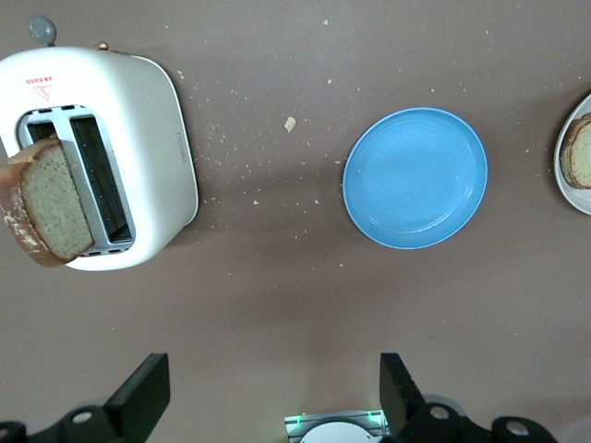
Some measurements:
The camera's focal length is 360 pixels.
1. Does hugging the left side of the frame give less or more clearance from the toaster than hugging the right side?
Less.
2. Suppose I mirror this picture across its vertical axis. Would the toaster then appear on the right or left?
Right.
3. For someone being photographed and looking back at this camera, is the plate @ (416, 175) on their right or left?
Left.
